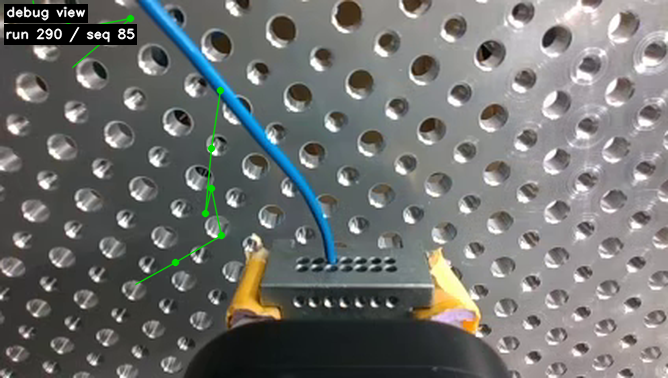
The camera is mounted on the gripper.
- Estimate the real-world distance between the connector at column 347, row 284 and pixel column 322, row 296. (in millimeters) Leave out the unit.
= 7
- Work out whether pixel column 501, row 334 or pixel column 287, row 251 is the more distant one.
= pixel column 501, row 334
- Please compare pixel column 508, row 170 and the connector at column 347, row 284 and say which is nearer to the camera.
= connector at column 347, row 284
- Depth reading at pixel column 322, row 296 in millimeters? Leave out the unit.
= 109
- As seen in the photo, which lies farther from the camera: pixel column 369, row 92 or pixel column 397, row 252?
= pixel column 369, row 92
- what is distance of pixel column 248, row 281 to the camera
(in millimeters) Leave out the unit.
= 118
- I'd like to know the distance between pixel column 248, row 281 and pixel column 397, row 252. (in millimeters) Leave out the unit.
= 38
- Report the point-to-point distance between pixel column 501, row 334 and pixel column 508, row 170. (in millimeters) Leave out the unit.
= 74
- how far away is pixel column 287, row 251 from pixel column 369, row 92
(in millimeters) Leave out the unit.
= 61
